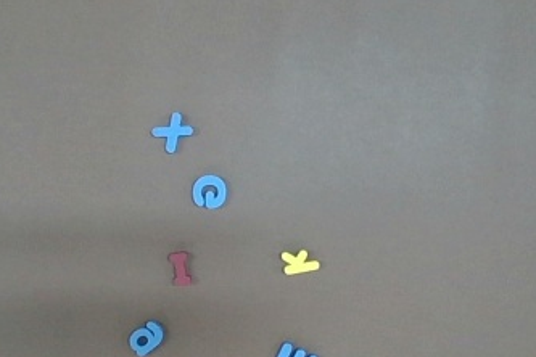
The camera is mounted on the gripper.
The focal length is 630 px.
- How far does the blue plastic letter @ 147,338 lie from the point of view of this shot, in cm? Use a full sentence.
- From where the picture was taken, the blue plastic letter @ 147,338 is about 59.5cm away.
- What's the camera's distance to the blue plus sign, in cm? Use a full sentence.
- Along the camera's viewing axis, the blue plus sign is 58.4cm out.
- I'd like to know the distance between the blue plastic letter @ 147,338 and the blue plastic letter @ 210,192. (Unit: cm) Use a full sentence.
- Measured point to point, the blue plastic letter @ 147,338 and the blue plastic letter @ 210,192 are 15.2cm apart.
